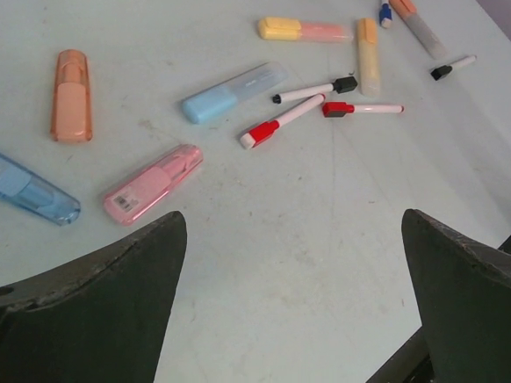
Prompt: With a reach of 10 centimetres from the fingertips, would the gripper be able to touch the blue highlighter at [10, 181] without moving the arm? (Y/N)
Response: N

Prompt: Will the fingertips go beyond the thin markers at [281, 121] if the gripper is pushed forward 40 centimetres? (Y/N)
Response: Y

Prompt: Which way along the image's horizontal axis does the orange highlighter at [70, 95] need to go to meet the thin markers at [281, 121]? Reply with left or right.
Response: right

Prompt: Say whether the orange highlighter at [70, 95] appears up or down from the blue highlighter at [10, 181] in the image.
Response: up

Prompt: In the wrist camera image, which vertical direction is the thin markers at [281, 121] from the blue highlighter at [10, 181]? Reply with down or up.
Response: up

